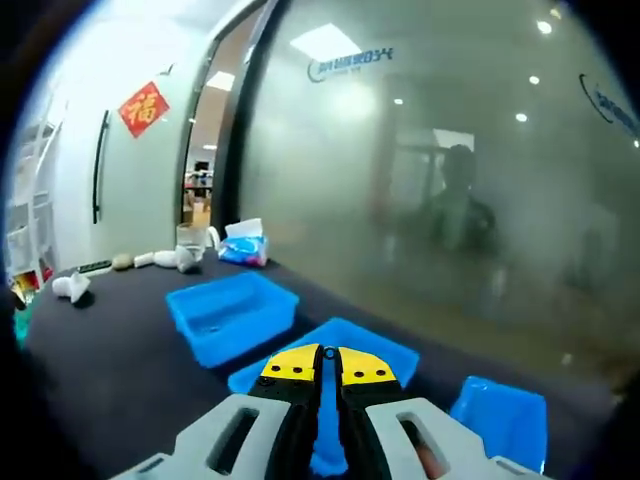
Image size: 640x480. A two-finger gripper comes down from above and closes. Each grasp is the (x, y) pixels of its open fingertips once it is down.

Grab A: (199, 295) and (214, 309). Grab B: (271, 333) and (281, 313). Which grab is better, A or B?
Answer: A

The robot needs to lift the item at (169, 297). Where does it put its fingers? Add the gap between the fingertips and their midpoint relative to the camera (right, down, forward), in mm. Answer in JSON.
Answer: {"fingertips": [[165, 334], [200, 325]], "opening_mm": 54, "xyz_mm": [-192, 109, 211]}

